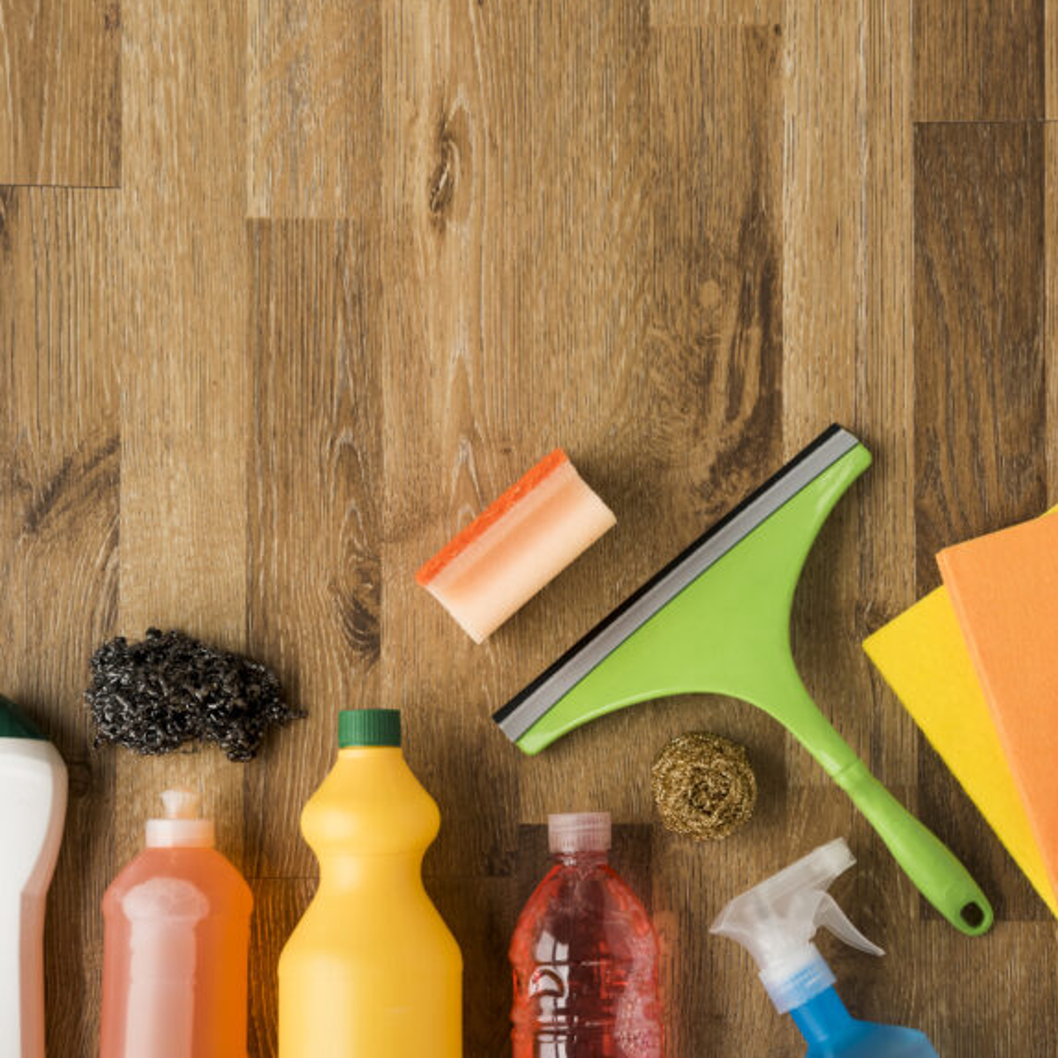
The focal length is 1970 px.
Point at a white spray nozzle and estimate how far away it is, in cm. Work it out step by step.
Pixel: (794, 924)
Opposite edges: (769, 994), (831, 841)
Span in pixels = sqrt((831 - 769)**2 + (994 - 841)**2) = 165 px
Real span ~ 8.1 cm
Distance = focal length * real span / span in pixels = 1970 * 8.1 / 165 = 96.7 cm
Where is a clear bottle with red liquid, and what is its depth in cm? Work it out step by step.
Pixel: (586, 955)
Opposite edges: (577, 813), (591, 1057)
Span in pixels = sqrt((591 - 577)**2 + (1057 - 813)**2) = 244 px
Real span ~ 12.1 cm
Distance = focal length * real span / span in pixels = 1970 * 12.1 / 244 = 97.7 cm
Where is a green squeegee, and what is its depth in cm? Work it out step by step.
Pixel: (743, 654)
Opposite edges: (661, 573), (990, 924)
Span in pixels = sqrt((990 - 661)**2 + (924 - 573)**2) = 481 px
Real span ~ 24.1 cm
Distance = focal length * real span / span in pixels = 1970 * 24.1 / 481 = 98.7 cm
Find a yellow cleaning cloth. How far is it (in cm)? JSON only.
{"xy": [975, 739], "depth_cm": 99.7}
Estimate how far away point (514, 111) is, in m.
1.02
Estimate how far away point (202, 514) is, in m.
1.02
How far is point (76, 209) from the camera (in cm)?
102.6
